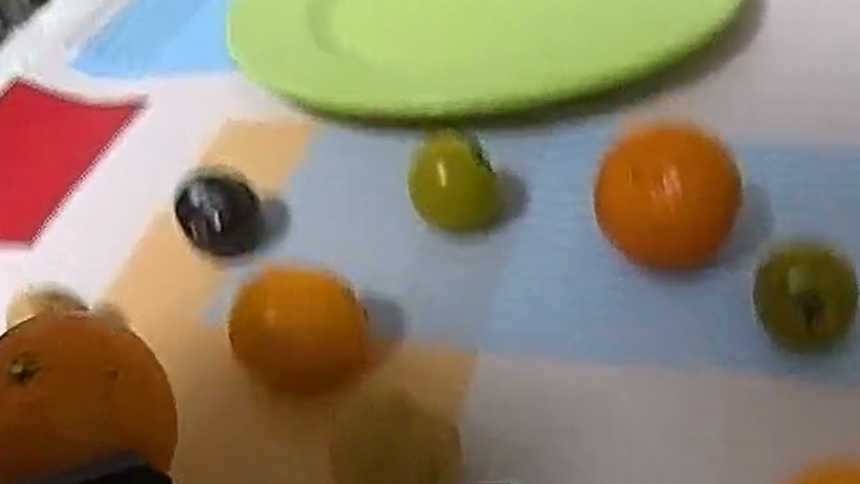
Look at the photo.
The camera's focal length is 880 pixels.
### Suppose two copies of the orange at x=668, y=191 slid sideways at the same speed in opposite directions. Which way, left or right, is the one that exits the photo last going?
A) left
B) right
A

### Moving the orange at x=668, y=191 the least distance sideways to touch a side border, which border, left or right, would it touch?
A) left
B) right
B

